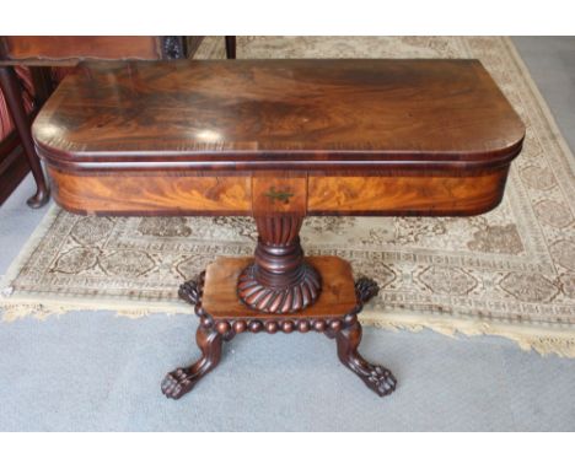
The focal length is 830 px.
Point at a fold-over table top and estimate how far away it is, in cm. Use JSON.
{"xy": [277, 114], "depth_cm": 161.9}
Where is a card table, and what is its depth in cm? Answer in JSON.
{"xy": [277, 173], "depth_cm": 154.1}
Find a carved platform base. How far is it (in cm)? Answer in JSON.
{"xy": [245, 318], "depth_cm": 188.0}
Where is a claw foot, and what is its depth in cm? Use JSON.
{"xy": [177, 383], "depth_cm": 191.7}
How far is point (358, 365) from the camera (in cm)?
194.0
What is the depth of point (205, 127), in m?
1.575
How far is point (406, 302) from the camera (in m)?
2.170
